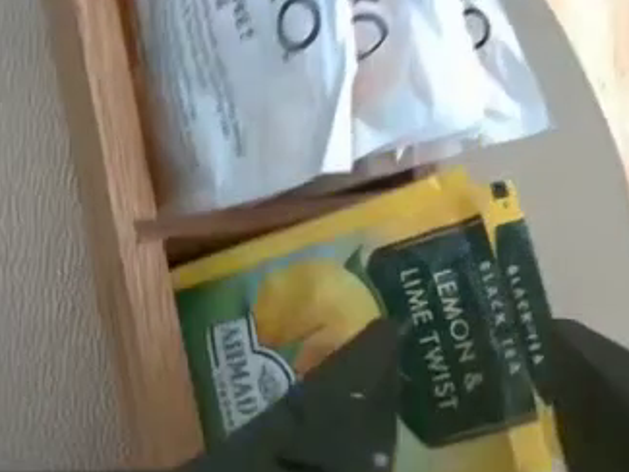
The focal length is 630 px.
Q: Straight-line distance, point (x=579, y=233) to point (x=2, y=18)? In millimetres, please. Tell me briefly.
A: The estimated distance from point (x=2, y=18) to point (x=579, y=233) is 204mm.
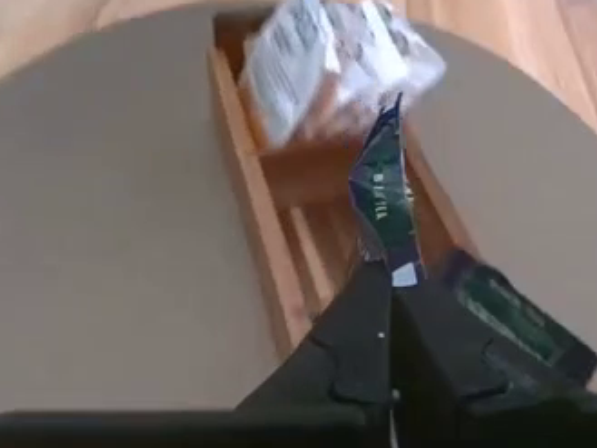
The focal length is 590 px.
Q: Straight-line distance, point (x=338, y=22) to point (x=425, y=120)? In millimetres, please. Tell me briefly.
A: The estimated distance from point (x=425, y=120) to point (x=338, y=22) is 94mm.
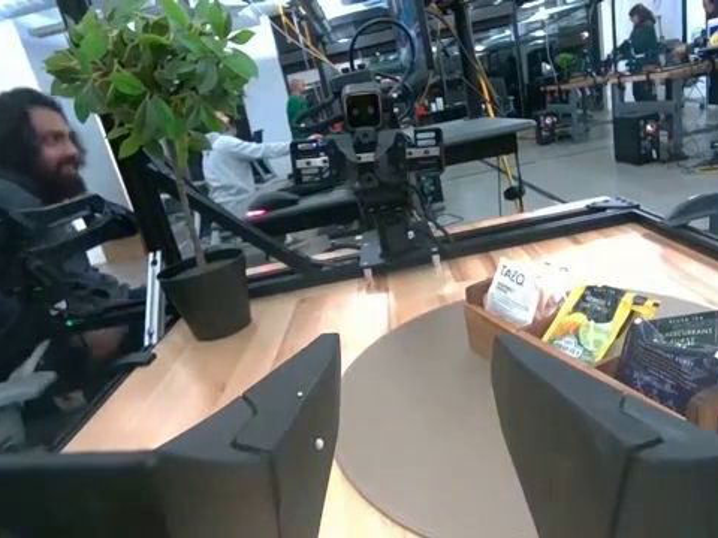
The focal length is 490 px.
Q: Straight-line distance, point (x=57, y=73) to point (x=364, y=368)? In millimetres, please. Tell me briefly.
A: The estimated distance from point (x=364, y=368) to point (x=57, y=73) is 466mm.
